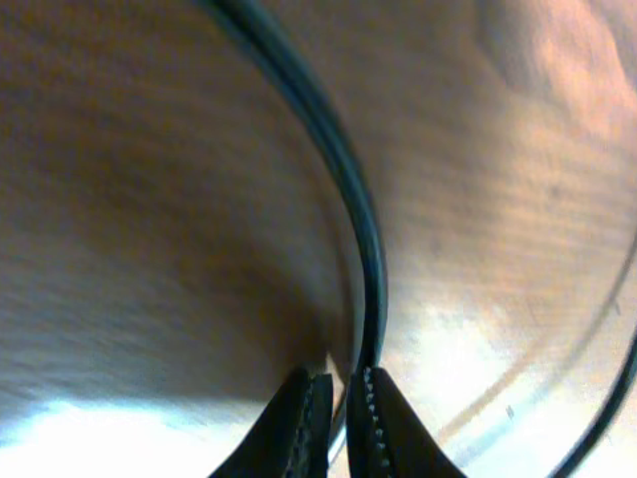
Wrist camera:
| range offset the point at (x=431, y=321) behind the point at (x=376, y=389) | 2.9 cm |
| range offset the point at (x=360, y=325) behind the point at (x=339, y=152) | 2.2 cm |
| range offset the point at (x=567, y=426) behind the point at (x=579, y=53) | 9.6 cm |
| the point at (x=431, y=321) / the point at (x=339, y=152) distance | 5.5 cm |
